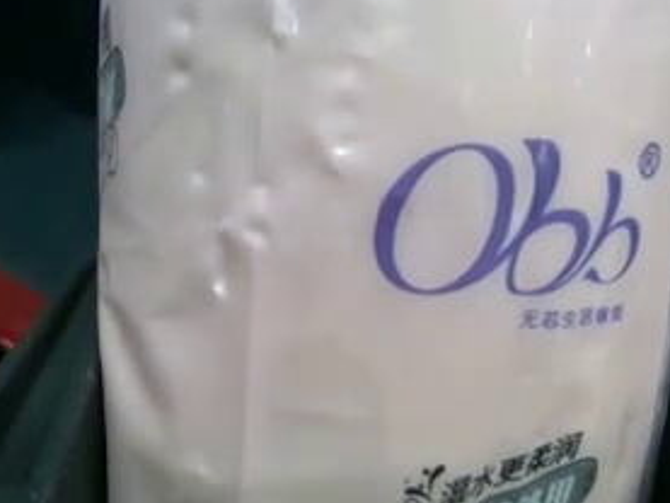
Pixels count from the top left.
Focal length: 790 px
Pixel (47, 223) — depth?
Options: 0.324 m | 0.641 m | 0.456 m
0.456 m
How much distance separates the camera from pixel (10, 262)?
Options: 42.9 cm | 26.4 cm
42.9 cm
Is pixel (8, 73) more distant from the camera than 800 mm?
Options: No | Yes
No
